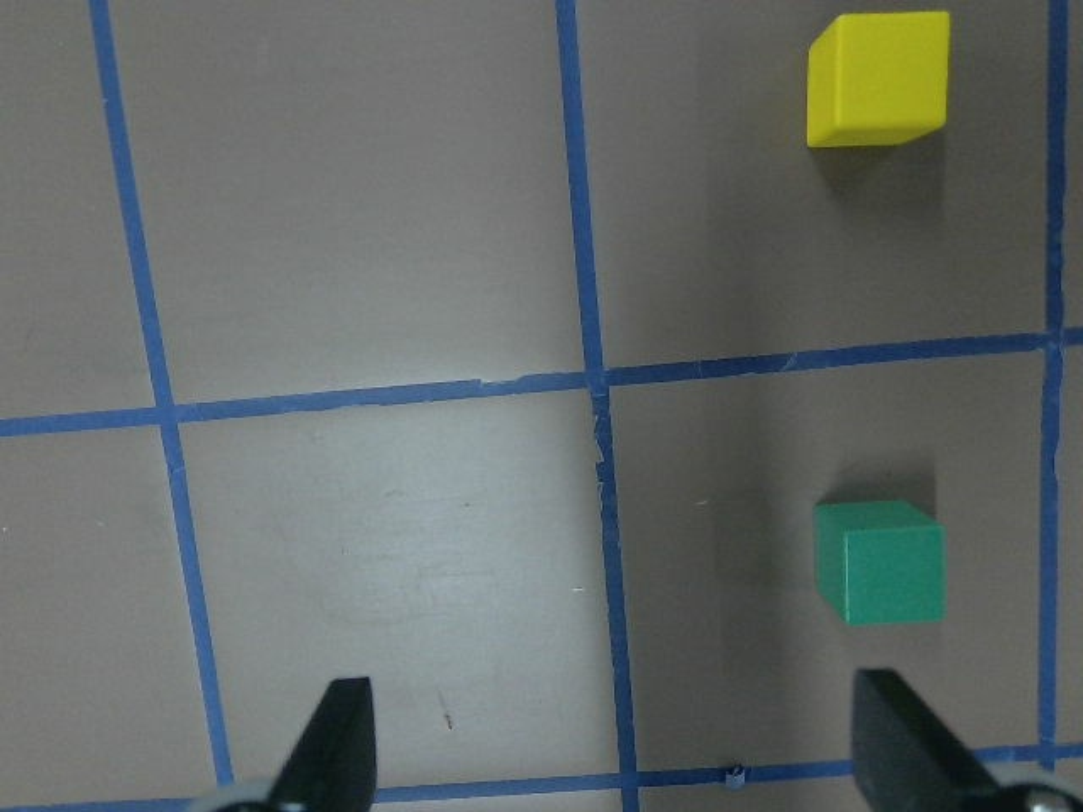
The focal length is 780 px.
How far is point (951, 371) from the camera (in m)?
0.418
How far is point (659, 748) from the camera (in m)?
0.457
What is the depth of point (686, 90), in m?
0.400
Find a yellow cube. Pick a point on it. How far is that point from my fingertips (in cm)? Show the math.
Where the fingertips would meet: at (606, 690), depth ≈ 16.0 cm
Yellow cube: at (877, 66), depth ≈ 35.0 cm
Forward = object depth - fingertip depth = 35.0 - 16.0 = 19.0 cm
Right of the fingertips ≈ 13.6 cm
Down from the fingertips ≈ -21.1 cm
Distance = sqrt(forward^2 + right^2 + down^2) = sqrt(19.0^2 + 13.6^2 + (-21.1)^2) = 31.5 cm
